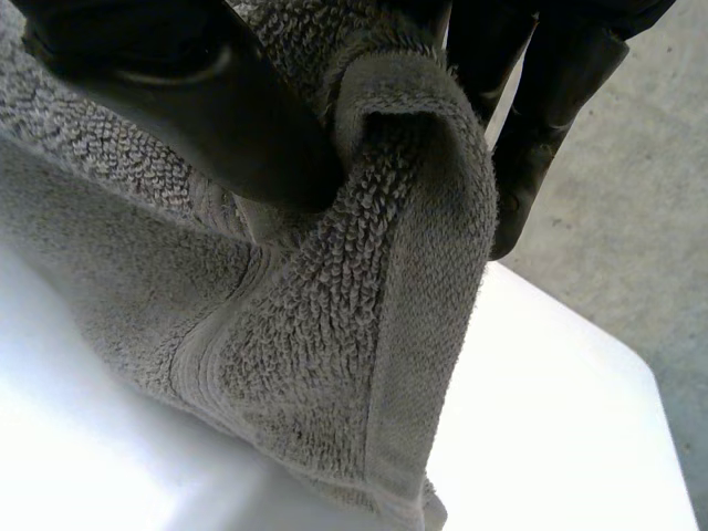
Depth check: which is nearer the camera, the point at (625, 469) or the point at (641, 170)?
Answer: the point at (625, 469)
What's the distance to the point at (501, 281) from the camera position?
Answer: 0.681 metres
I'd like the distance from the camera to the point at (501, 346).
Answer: 0.586 metres
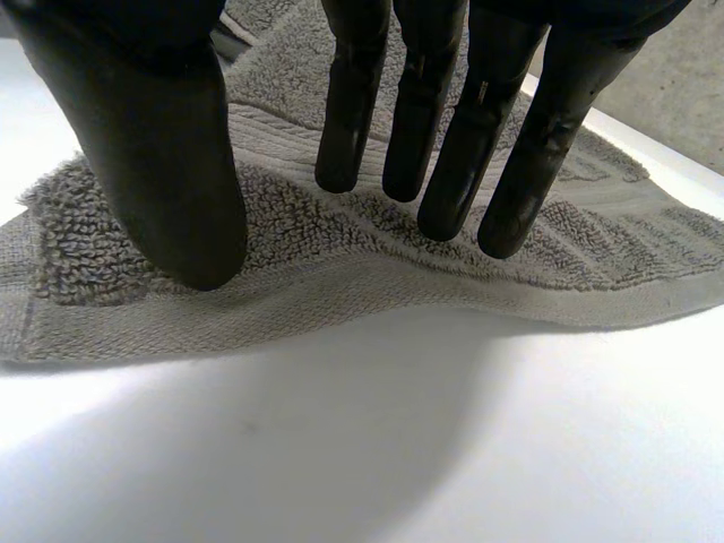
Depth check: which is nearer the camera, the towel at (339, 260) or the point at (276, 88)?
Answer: the towel at (339, 260)
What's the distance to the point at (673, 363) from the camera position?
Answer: 0.159 metres
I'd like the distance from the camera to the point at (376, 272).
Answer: 0.131 metres
